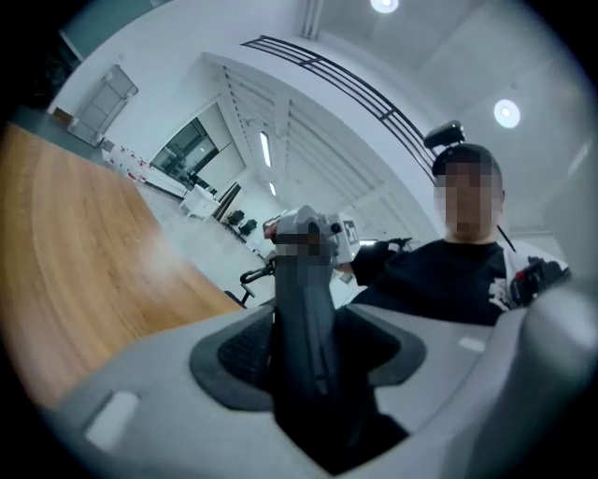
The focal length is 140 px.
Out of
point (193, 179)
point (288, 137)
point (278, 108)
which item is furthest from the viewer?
point (193, 179)

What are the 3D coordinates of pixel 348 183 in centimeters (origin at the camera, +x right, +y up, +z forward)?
(71.5, 89.3, 224.5)

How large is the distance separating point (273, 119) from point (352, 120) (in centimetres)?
164.3

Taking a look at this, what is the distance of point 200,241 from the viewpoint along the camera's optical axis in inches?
106.31

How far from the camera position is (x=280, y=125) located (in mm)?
1969

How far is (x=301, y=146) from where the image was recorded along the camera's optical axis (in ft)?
7.393

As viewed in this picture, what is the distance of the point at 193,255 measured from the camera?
7.152 feet

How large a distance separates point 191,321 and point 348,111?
6.358 feet

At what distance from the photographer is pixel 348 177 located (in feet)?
6.870

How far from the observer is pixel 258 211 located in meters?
4.952

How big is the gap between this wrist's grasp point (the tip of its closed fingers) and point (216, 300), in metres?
0.516

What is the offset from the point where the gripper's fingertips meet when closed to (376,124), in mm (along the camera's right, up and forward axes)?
(766, 1284, 1102)

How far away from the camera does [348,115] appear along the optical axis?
1161 millimetres

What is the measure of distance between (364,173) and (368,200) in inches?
18.33

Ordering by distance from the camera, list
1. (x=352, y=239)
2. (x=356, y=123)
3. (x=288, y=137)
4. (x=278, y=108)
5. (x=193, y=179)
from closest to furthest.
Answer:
1. (x=352, y=239)
2. (x=356, y=123)
3. (x=278, y=108)
4. (x=288, y=137)
5. (x=193, y=179)

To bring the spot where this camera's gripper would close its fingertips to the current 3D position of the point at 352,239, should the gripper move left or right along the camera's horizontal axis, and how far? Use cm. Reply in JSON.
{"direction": "right", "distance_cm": 8.0}

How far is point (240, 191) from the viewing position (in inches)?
189.12

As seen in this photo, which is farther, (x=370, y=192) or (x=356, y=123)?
(x=370, y=192)

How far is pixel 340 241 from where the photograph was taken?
242mm

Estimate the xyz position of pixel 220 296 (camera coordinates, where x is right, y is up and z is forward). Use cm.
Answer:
(-34.1, -23.8, 48.6)

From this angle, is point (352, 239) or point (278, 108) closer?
point (352, 239)

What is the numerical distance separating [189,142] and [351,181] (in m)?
3.908

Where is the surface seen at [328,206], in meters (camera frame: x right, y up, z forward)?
(0.554, 0.740, 3.357)

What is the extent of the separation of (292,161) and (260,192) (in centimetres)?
253.7

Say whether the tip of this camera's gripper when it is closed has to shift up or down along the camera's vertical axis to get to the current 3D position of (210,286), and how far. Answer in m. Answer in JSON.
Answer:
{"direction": "down", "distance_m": 0.149}

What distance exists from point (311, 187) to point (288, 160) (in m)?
0.817
